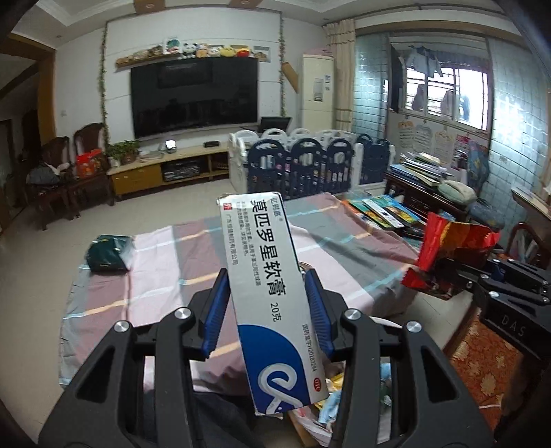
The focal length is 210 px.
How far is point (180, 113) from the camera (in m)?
2.269
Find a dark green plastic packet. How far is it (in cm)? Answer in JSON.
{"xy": [106, 253], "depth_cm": 47.9}
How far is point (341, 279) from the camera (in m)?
0.498
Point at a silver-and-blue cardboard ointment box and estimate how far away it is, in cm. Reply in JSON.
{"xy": [269, 296], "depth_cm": 10.3}
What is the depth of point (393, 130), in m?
3.213
